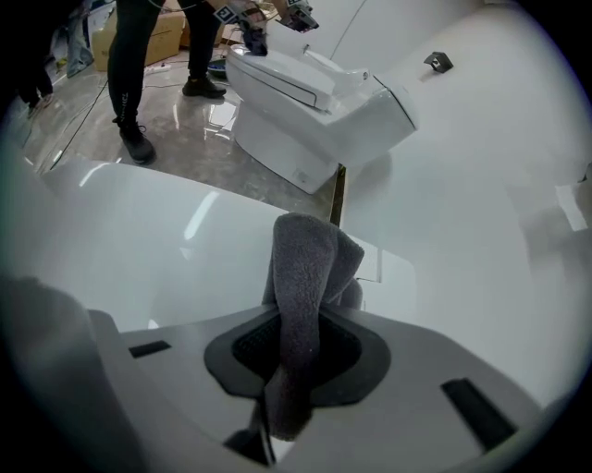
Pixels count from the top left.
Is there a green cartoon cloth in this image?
no
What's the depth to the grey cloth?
0.096 m
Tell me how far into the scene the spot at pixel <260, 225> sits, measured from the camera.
0.114 m
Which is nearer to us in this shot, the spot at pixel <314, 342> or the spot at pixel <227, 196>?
the spot at pixel <314, 342>
